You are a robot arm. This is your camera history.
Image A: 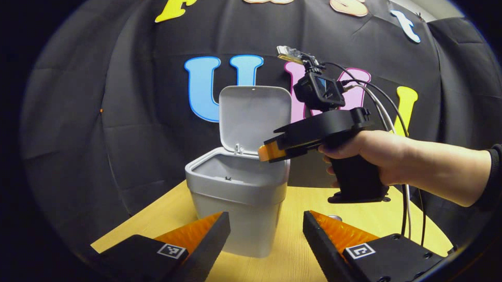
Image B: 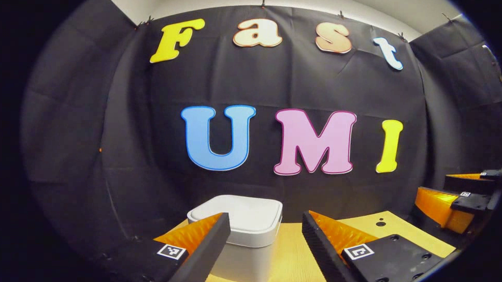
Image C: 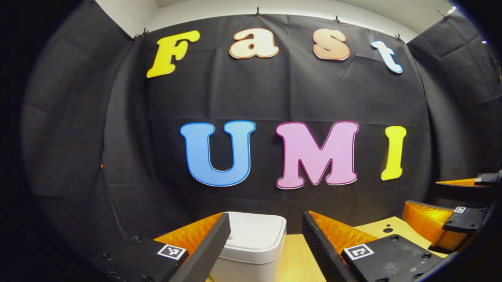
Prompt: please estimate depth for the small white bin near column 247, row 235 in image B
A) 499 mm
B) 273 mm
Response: B

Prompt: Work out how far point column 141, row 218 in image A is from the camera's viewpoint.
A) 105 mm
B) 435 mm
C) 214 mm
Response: B

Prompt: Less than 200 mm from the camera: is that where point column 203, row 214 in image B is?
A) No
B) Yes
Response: A

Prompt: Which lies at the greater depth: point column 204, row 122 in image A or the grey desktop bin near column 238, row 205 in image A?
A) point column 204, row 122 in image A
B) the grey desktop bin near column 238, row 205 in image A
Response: A

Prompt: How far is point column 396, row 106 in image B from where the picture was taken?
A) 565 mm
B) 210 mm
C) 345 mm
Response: A

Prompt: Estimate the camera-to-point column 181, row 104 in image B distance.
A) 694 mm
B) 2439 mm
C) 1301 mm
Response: A

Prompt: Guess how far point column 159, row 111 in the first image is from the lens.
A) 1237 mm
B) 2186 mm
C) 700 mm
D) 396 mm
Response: C

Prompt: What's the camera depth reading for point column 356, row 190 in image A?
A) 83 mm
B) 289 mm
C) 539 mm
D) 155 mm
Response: D

